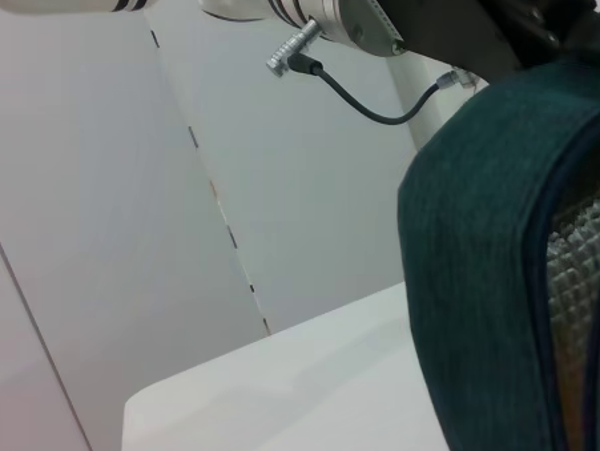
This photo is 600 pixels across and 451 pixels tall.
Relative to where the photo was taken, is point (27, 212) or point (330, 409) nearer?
point (330, 409)

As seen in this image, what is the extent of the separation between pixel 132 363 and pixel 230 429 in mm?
926

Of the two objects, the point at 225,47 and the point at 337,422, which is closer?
the point at 337,422

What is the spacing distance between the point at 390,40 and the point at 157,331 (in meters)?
1.164

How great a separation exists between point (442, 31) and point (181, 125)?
1.155 meters

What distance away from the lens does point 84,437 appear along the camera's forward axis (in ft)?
4.705

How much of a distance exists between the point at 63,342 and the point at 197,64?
0.534 m

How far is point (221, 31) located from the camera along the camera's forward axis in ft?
4.537

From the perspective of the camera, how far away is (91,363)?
4.708 ft

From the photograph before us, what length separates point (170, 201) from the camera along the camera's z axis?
147.7 cm

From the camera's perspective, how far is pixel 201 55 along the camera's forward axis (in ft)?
4.589

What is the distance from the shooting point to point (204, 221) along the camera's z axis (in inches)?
58.51

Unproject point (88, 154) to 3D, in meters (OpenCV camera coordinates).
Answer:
(-0.372, -0.125, 1.449)

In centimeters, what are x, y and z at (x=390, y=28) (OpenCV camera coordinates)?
(4.2, -9.3, 37.6)

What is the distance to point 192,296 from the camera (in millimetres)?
1490

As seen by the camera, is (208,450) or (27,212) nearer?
(208,450)

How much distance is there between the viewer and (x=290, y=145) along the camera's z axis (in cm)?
143.4

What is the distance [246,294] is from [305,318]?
4.66 inches

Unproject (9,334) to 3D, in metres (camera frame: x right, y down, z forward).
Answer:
(-0.490, 0.185, 1.410)

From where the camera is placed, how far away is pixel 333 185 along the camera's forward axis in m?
1.448

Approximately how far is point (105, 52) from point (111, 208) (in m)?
0.272
